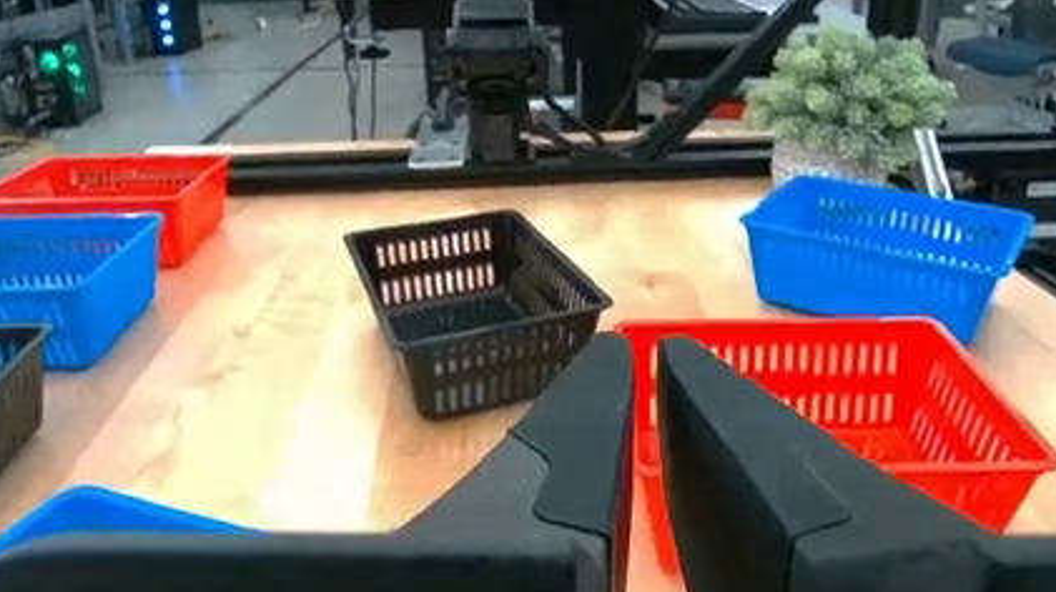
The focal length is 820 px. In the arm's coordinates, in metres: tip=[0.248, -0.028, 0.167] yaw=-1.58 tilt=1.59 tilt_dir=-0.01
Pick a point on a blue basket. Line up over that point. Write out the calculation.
Blue basket: pixel (864, 249)
Going straight down, the gripper lands: below the picture
Error right in the picture ~ 0.159 m
Error up in the picture ~ 0.335 m
Picture right, in the arm's axes = (cos(yaw), sin(yaw)) = (cos(-1.58), sin(-1.58)) = (-0.009, -1.000)
Picture up, in the arm's axes = (-sin(yaw), cos(yaw)) = (1.000, -0.009)
Move = error right * picture right + error up * picture up = 0.159 * (-0.009, -1.000) + 0.335 * (1.000, -0.009) = (0.334, -0.162) m
New position = tip + move = (0.248, -0.028) + (0.334, -0.162) = (0.582, -0.190) m
Length of the move = sqrt(0.334**2 + (-0.162)**2) = 0.371 m
Lined up before moving (within 0.02 m)? 0.371 >= 0.02, so no
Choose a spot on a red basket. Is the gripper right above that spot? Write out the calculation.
Red basket: pixel (874, 377)
Going straight down, the gripper lands: below the picture
Error right in the picture ~ 0.135 m
Error up in the picture ~ 0.244 m
Picture right, in the arm's axes = (cos(yaw), sin(yaw)) = (cos(-1.58), sin(-1.58)) = (-0.009, -1.000)
Picture up, in the arm's axes = (-sin(yaw), cos(yaw)) = (1.000, -0.009)
Move = error right * picture right + error up * picture up = 0.135 * (-0.009, -1.000) + 0.244 * (1.000, -0.009) = (0.243, -0.137) m
New position = tip + move = (0.248, -0.028) + (0.243, -0.137) = (0.491, -0.165) m
Length of the move = sqrt(0.243**2 + (-0.137)**2) = 0.279 m
Lined up (within 0.02 m)? 0.279 >= 0.02, so no
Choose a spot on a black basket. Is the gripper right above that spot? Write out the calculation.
Black basket: pixel (485, 302)
Going straight down, the gripper lands: below the picture
Error right in the picture ~ -0.063 m
Error up in the picture ~ 0.387 m
Picture right, in the arm's axes = (cos(yaw), sin(yaw)) = (cos(-1.58), sin(-1.58)) = (-0.009, -1.000)
Picture up, in the arm's axes = (-sin(yaw), cos(yaw)) = (1.000, -0.009)
Move = error right * picture right + error up * picture up = -0.063 * (-0.009, -1.000) + 0.387 * (1.000, -0.009) = (0.388, 0.060) m
New position = tip + move = (0.248, -0.028) + (0.388, 0.060) = (0.636, 0.032) m
Length of the move = sqrt(0.388**2 + 0.060**2) = 0.393 m
Lined up (within 0.02 m)? 0.393 >= 0.02, so no
